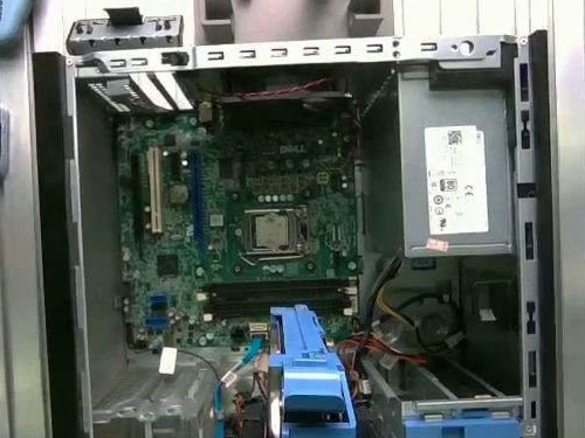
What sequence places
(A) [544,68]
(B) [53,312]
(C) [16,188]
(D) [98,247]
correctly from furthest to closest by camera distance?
1. (C) [16,188]
2. (D) [98,247]
3. (A) [544,68]
4. (B) [53,312]

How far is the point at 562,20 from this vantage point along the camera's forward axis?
0.516 metres

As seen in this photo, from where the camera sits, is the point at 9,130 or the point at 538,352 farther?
the point at 9,130

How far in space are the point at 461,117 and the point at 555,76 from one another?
0.243 metres

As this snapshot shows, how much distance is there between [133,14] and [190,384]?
1.043 ft

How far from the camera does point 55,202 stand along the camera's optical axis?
318 mm

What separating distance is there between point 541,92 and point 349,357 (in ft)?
0.969

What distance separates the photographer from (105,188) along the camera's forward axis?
0.439 metres

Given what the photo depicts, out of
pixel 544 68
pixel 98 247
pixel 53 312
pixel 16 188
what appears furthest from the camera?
pixel 16 188

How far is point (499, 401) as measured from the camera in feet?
1.081

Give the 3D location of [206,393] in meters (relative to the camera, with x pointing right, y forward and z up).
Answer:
(-0.075, 0.394, -0.153)

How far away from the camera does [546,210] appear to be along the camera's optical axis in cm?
33.3

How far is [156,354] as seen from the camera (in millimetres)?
475

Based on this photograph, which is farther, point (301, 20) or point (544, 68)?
point (301, 20)

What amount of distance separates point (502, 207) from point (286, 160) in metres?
0.220

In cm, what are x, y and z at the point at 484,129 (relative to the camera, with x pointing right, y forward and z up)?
(13.9, 34.6, 6.5)

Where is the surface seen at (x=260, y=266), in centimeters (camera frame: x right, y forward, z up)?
(-3.4, 47.9, -5.0)

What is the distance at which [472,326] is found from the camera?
1.522ft

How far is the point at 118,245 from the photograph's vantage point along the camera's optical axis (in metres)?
0.468

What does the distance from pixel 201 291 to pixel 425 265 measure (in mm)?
238

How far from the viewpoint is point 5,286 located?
0.486 metres

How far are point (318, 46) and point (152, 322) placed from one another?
31.3 centimetres
